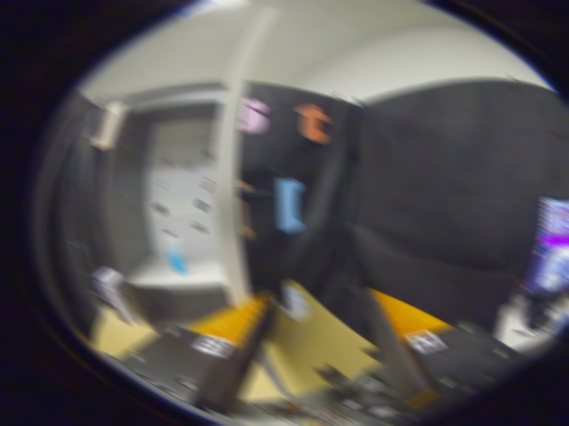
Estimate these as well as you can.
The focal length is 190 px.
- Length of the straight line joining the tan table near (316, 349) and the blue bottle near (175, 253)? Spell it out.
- fifty centimetres
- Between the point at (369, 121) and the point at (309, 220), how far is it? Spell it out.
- eighty centimetres
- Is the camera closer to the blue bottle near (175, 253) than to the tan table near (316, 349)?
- no
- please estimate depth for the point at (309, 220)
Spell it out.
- one hundred two centimetres
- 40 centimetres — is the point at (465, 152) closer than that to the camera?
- no
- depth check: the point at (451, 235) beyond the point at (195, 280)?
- yes
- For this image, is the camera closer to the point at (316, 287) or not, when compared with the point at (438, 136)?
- no
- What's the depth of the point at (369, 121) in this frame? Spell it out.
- one hundred centimetres
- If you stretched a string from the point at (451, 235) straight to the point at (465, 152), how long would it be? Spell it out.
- forty-three centimetres
